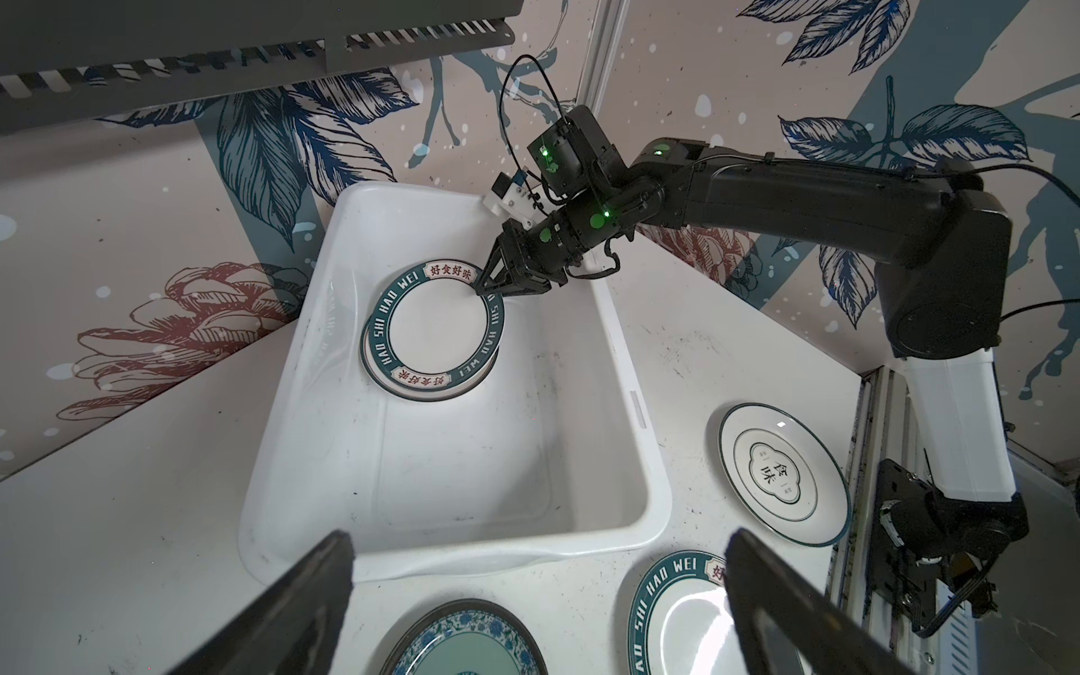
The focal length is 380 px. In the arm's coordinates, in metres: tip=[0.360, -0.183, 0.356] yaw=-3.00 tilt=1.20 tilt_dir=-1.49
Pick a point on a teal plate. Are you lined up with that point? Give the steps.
Teal plate: at (467, 638)
Where the gripper would land, going straight down: (473, 654)
Error right in the image ≈ -0.007 m
Error up in the image ≈ 0.010 m
Image right, in the arm's axes = (cos(yaw), sin(yaw)) = (cos(-3.00), sin(-3.00)) = (-0.990, -0.141)
Image up, in the arm's axes = (-sin(yaw), cos(yaw)) = (0.141, -0.990)
Move = error right * image right + error up * image up = -0.007 * (-0.990, -0.141) + 0.010 * (0.141, -0.990) = (0.008, -0.009) m
Target = tip + move = (0.360, -0.183) + (0.008, -0.009) = (0.368, -0.192) m
Distance to move = sqrt(0.008^2 + (-0.009)^2) = 0.012 m
Lined up (within 0.02 m)? 0.012 < 0.02, so yes
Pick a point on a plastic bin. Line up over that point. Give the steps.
Plastic bin: at (508, 476)
Where the gripper would land, going straight down: (473, 654)
Error right in the image ≈ 0.025 m
Error up in the image ≈ 0.152 m
Image right, in the arm's axes = (cos(yaw), sin(yaw)) = (cos(-3.00), sin(-3.00)) = (-0.990, -0.141)
Image up, in the arm's axes = (-sin(yaw), cos(yaw)) = (0.141, -0.990)
Move = error right * image right + error up * image up = 0.025 * (-0.990, -0.141) + 0.152 * (0.141, -0.990) = (-0.003, -0.154) m
Target = tip + move = (0.360, -0.183) + (-0.003, -0.154) = (0.357, -0.337) m
Distance to move = sqrt((-0.003)^2 + (-0.154)^2) = 0.154 m
Lined up before the move (within 0.02 m)? 0.154 >= 0.02, so no
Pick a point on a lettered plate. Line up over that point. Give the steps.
Lettered plate: at (433, 329)
Where the gripper would land, going straight down: (473, 654)
Error right in the image ≈ -0.088 m
Error up in the image ≈ 0.317 m
Image right, in the arm's axes = (cos(yaw), sin(yaw)) = (cos(-3.00), sin(-3.00)) = (-0.990, -0.141)
Image up, in the arm's axes = (-sin(yaw), cos(yaw)) = (0.141, -0.990)
Move = error right * image right + error up * image up = -0.088 * (-0.990, -0.141) + 0.317 * (0.141, -0.990) = (0.132, -0.301) m
Target = tip + move = (0.360, -0.183) + (0.132, -0.301) = (0.492, -0.484) m
Distance to move = sqrt(0.132^2 + (-0.301)^2) = 0.329 m
Lined up before the move (within 0.02 m)? 0.329 >= 0.02, so no
